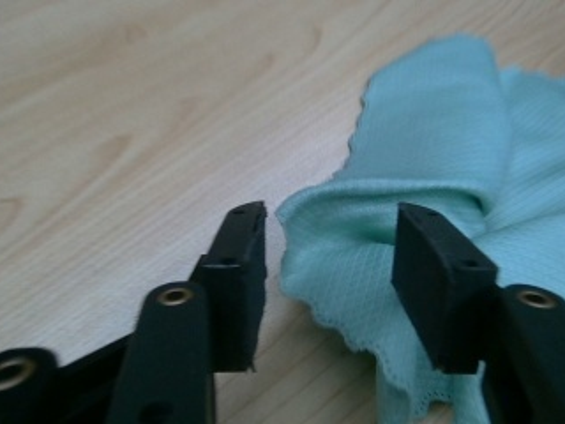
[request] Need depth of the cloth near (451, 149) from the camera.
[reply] Estimated at 140 millimeters.
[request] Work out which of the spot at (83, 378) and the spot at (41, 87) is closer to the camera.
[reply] That's the spot at (83, 378).
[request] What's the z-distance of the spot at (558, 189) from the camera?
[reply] It's about 157 millimeters away.
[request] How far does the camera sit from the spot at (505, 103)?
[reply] Its depth is about 183 millimeters.
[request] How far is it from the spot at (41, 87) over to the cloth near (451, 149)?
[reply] Straight line: 187 millimeters.
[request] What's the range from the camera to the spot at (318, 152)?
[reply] Close to 170 millimeters.
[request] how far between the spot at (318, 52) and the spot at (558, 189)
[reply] Around 130 millimeters, point to point.
